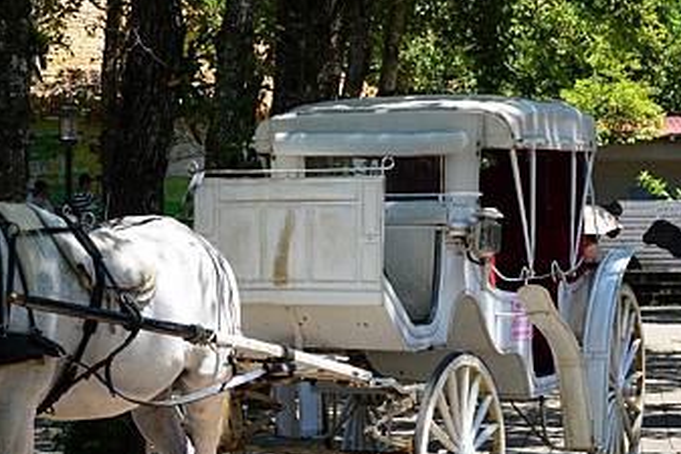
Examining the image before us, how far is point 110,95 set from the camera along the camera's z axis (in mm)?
23744

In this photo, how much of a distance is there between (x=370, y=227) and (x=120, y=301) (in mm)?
1807

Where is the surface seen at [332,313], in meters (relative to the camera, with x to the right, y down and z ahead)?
(-0.04, 0.47, 9.84)

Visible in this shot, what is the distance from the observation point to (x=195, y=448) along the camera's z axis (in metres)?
9.09

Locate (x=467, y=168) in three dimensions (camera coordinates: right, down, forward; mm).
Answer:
(762, -350, 10867)

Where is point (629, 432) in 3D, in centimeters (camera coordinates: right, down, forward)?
(202, 144, 1265)

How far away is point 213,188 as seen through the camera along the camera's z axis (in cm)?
1003

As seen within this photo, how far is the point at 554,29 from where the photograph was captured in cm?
3862

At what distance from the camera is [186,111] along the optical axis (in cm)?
1352

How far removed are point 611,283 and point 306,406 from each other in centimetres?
235

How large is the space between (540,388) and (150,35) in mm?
3382

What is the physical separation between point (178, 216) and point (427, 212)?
1.77 meters

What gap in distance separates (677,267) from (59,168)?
13.7 meters

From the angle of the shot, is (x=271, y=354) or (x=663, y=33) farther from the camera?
(x=663, y=33)

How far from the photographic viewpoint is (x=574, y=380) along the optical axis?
11255 mm

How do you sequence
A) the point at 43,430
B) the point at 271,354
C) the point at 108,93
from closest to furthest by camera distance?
the point at 271,354 → the point at 43,430 → the point at 108,93

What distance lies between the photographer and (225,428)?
985 centimetres

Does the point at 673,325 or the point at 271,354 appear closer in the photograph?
the point at 271,354

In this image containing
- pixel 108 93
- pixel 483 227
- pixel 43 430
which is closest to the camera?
pixel 483 227

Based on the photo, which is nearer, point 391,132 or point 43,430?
point 391,132

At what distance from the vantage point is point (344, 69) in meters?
24.5

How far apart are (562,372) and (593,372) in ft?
1.19

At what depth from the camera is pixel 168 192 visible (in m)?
34.2
